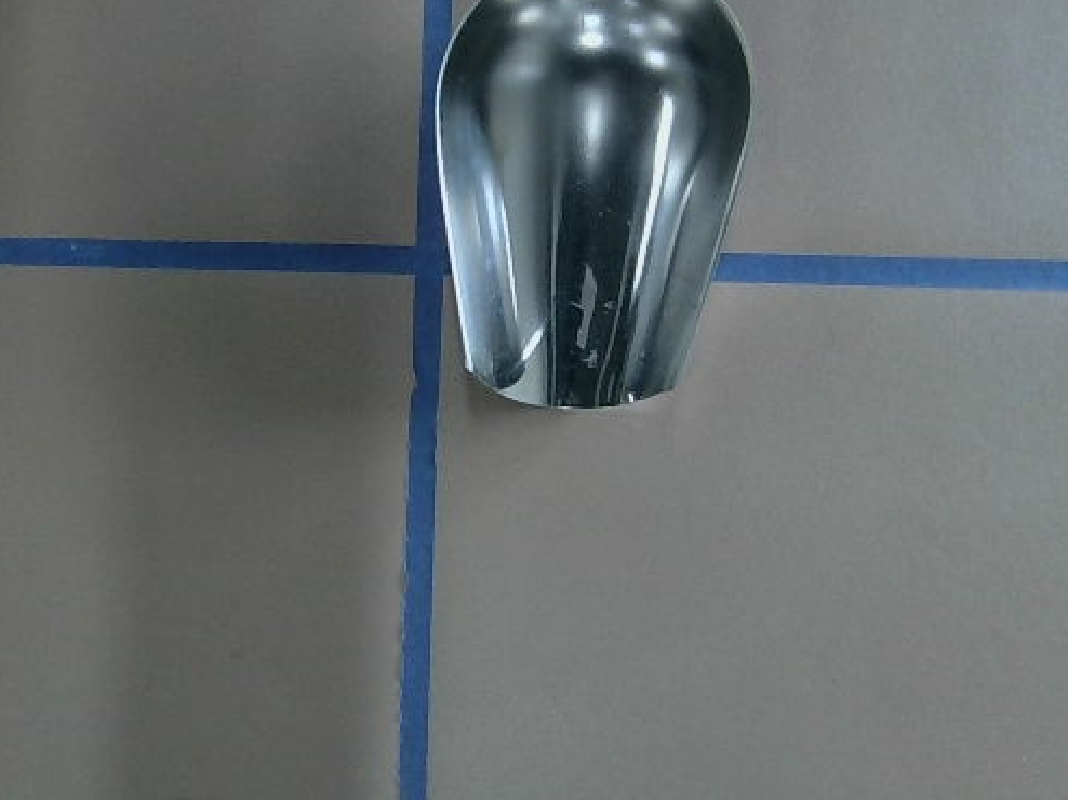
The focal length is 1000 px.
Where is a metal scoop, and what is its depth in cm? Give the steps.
Location: (595, 87)
Edges: (439, 85), (749, 85)
Size in pixels = 749 - 439 = 310 px
Actual size ≈ 9.4 cm
Distance = focal length × actual size / size in pixels = 1000 × 9.4 / 310 = 30.3 cm
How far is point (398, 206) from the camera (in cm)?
35.2
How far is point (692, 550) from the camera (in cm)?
34.1
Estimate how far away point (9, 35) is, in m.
0.362
